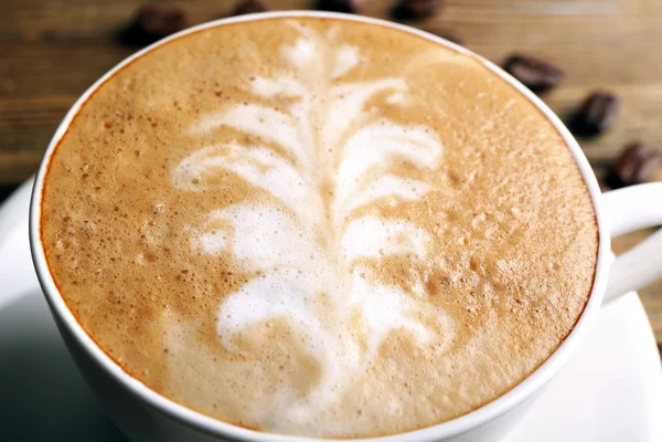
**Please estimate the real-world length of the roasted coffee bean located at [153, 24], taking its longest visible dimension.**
0.5 inches

